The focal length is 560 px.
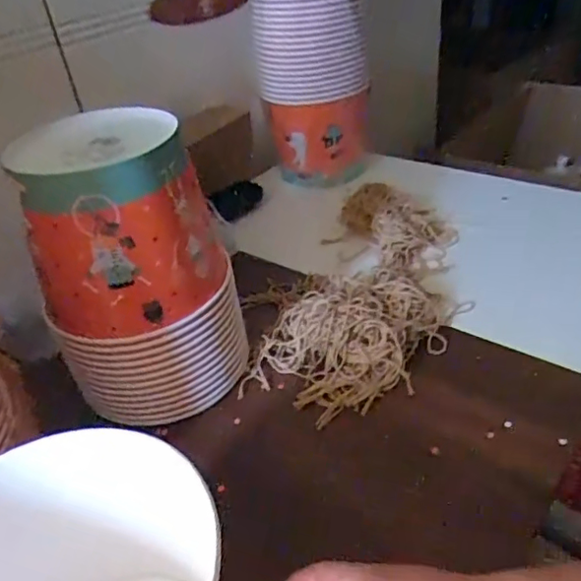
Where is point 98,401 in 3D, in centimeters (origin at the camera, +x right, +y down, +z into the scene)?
(-17.8, 10.3, 51.9)

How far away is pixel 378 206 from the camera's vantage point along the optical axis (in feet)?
2.365

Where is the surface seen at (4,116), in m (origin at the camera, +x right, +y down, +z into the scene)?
(-0.337, -0.205, 0.665)

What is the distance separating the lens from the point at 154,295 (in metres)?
0.431

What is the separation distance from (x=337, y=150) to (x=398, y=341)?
44.0 cm

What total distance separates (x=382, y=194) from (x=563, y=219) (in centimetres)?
26.9

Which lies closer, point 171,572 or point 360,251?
point 171,572

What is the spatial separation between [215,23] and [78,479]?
70.0cm

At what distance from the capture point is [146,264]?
1.372 ft

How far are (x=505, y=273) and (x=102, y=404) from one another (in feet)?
1.915

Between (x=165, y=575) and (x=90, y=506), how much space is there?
78mm

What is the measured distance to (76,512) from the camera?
13.23 inches

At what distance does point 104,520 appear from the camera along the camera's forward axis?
342 mm

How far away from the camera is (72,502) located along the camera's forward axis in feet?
1.088

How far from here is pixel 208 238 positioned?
46.3 cm

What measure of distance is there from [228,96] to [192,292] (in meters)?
0.516

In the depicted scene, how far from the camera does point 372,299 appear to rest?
0.537 metres

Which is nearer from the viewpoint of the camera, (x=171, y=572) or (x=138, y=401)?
(x=171, y=572)

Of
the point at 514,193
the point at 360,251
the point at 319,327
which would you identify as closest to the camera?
the point at 319,327

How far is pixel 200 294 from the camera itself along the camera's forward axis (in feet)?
1.512

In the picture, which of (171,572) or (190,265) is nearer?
(171,572)

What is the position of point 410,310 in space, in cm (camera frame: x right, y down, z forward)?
(11.8, 2.0, 54.8)

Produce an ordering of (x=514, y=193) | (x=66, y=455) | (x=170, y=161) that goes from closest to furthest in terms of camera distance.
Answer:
(x=66, y=455)
(x=170, y=161)
(x=514, y=193)
